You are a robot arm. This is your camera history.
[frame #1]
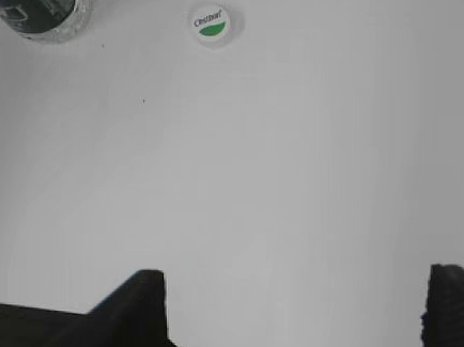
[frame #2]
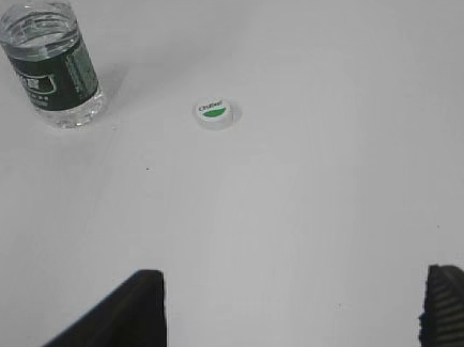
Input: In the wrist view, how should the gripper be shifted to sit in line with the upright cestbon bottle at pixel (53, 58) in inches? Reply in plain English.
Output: Just 7.0 inches to the left and 0.2 inches up.
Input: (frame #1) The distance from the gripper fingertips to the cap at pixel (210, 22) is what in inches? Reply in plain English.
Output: 12.9 inches from the fingertips.
